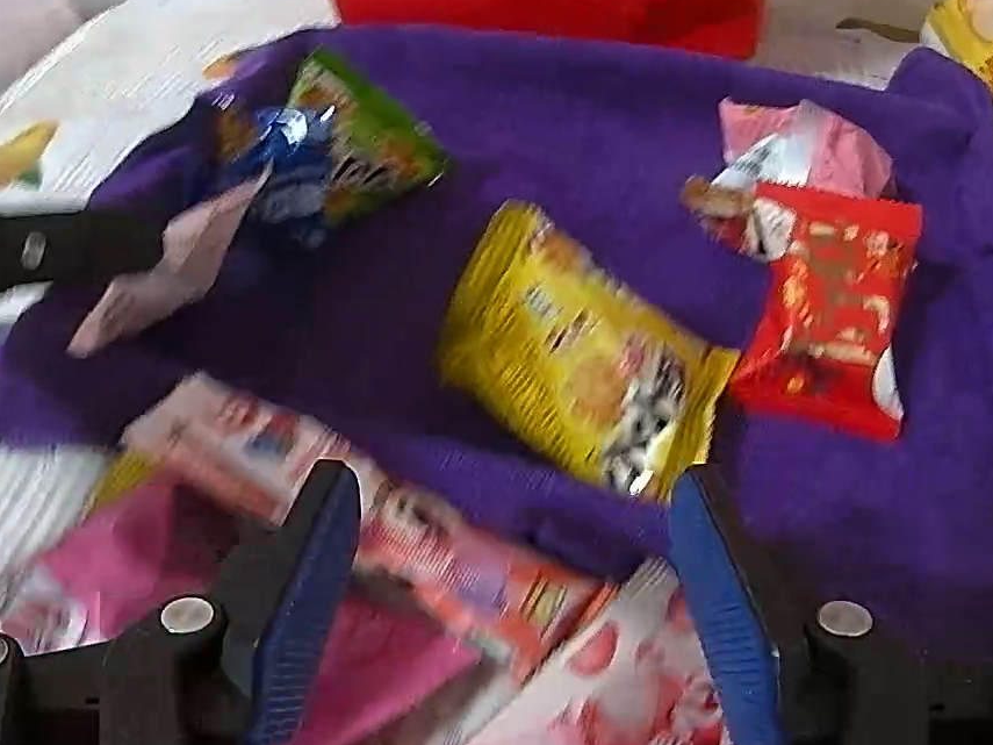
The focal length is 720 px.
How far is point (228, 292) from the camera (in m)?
0.253
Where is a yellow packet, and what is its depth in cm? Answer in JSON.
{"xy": [581, 351], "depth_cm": 17.1}
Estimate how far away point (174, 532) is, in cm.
13.3
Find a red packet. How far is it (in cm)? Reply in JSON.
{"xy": [829, 305], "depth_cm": 19.3}
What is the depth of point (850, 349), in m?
0.189
